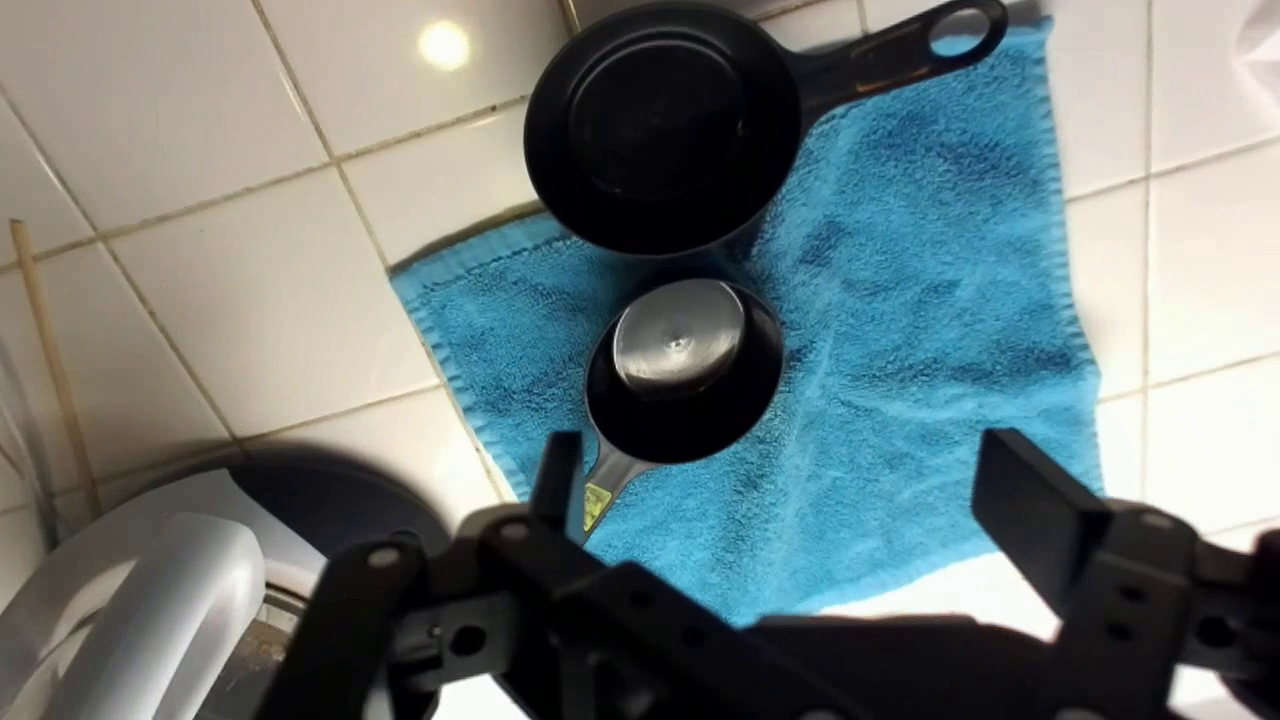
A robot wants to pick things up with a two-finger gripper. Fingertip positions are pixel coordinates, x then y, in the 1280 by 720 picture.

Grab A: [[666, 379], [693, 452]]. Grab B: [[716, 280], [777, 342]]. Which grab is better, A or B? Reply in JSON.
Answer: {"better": "A", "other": "finger_hits_object"}

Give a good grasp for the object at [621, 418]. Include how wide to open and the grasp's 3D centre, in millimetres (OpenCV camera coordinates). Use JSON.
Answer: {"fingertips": [[719, 347], [755, 434]], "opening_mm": 51, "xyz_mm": [44, 13, 345]}

